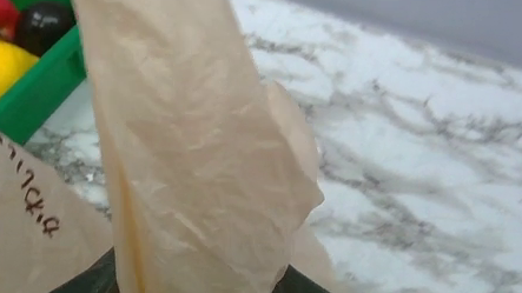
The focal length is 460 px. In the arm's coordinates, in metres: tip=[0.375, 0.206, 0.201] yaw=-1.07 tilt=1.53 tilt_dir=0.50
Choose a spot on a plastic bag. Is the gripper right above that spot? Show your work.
Plastic bag: at (209, 155)
Spot straight below the gripper: (195, 243)
Offset right in the image ≈ 0.007 m
Offset up in the image ≈ -0.015 m, ignoring height (the point only appears above the landing spot because of the viewpoint)
Image right, in the arm's axes = (cos(yaw), sin(yaw)) = (cos(-1.07), sin(-1.07)) = (0.480, -0.877)
Image up, in the arm's axes = (-sin(yaw), cos(yaw)) = (0.877, 0.480)
Move = offset right * image right + offset up * image up = 0.007 * (0.480, -0.877) + (-0.015) * (0.877, 0.480) = (-0.010, -0.013) m
Goal = tip + move = (0.375, 0.206) + (-0.010, -0.013) = (0.365, 0.193) m
Length of the move = sqrt((-0.010)^2 + (-0.013)^2) = 0.016 m
Lined up (within 0.02 m)? 0.016 < 0.02, so yes
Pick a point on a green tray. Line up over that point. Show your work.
Green tray: at (39, 92)
Spot straight below the gripper: (195, 243)
Offset right in the image ≈ -0.146 m
Offset up in the image ≈ 0.233 m
Image right, in the arm's axes = (cos(yaw), sin(yaw)) = (cos(-1.07), sin(-1.07)) = (0.480, -0.877)
Image up, in the arm's axes = (-sin(yaw), cos(yaw)) = (0.877, 0.480)
Move = offset right * image right + offset up * image up = -0.146 * (0.480, -0.877) + 0.233 * (0.877, 0.480) = (0.134, 0.240) m
Goal = tip + move = (0.375, 0.206) + (0.134, 0.240) = (0.509, 0.446) m
Length of the move = sqrt(0.134^2 + 0.240^2) = 0.275 m
Already lined up (within 0.02 m)? 0.275 >= 0.02, so no
